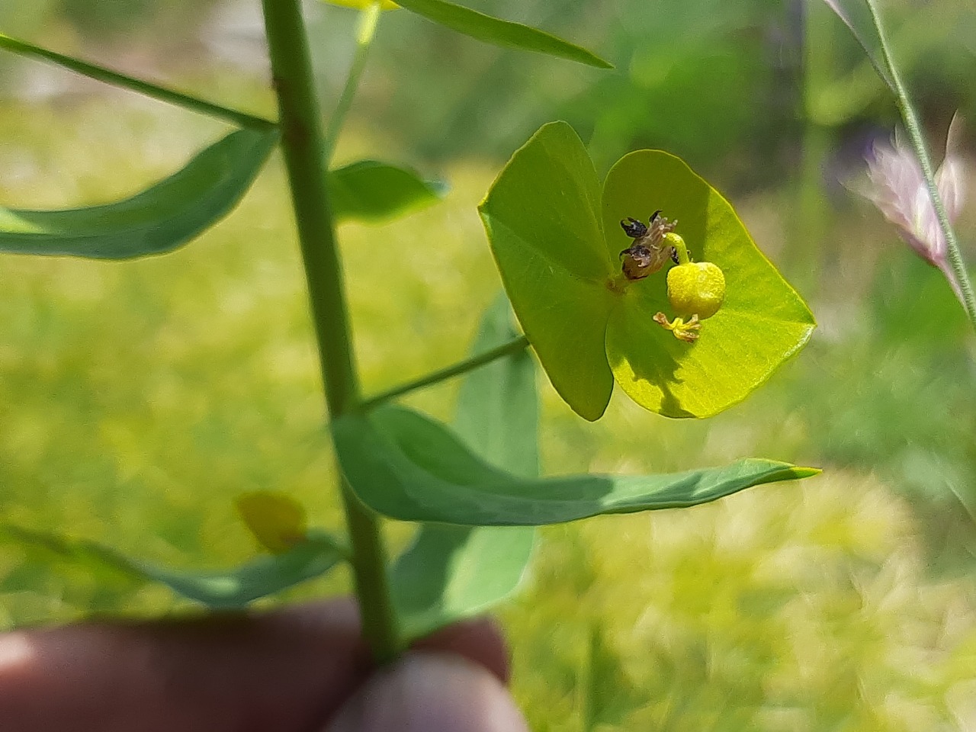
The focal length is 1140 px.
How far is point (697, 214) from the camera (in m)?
0.06
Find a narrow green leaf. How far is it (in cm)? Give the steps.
Position in the image: (496, 497)
Edge pixels: (340, 462), (816, 473)
Span in the image = √((816 − 340)² + (473 − 462)²) = 476 px
Physical span ≈ 2.7 cm
Depth = focal length × physical span / span in the image = 1140 × 2.7 / 476 = 6.5 cm
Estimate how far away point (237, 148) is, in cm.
6.5
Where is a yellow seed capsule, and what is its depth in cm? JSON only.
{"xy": [696, 289], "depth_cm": 5.5}
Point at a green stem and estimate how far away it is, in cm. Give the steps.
Position in the image: (450, 371)
Edge pixels: (362, 406), (528, 340)
Span in the image = √((528 − 362)² + (406 − 340)²) = 179 px
Physical span ≈ 1.0 cm
Depth = focal length × physical span / span in the image = 1140 × 1.0 / 179 = 6.4 cm
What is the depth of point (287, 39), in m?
0.07
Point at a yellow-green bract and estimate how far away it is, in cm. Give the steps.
Position in the image: (614, 313)
Edge pixels: (497, 181), (763, 380)
Span in the image = √((763 − 497)² + (380 − 181)²) = 332 px
Physical span ≈ 1.7 cm
Depth = focal length × physical span / span in the image = 1140 × 1.7 / 332 = 5.8 cm
